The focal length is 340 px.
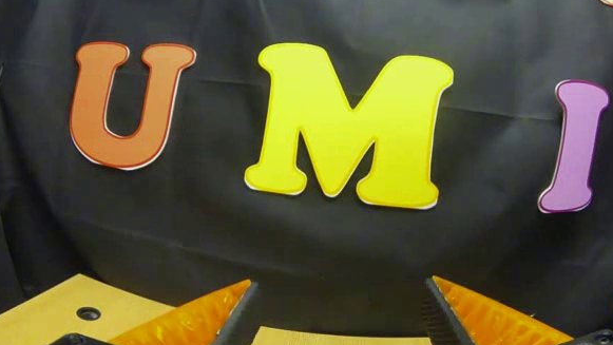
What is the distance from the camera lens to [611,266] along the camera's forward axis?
1.584ft

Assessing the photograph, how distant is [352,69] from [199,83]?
0.27 metres

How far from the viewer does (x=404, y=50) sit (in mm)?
498

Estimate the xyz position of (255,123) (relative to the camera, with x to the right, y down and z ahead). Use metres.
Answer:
(-0.086, -0.090, 0.546)

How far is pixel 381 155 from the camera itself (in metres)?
0.53

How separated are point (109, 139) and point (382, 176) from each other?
0.53 metres

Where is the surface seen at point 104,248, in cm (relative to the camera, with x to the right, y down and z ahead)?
(-44.3, 19.7, 61.9)

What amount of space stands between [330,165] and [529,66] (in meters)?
0.40

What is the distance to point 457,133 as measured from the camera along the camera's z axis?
0.51 m

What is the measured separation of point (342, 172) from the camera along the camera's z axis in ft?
1.77

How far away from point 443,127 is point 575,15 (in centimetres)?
40.3

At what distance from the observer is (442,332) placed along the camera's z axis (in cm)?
10.2

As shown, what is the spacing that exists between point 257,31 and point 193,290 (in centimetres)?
56.8

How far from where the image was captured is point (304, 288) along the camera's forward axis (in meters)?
0.58

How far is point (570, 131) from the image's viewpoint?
45.6 cm

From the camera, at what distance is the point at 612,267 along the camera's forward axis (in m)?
0.48

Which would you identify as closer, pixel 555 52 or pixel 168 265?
pixel 555 52

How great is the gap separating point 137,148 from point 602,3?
1.02m

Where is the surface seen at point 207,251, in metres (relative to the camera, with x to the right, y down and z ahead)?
(-0.186, 0.168, 0.589)
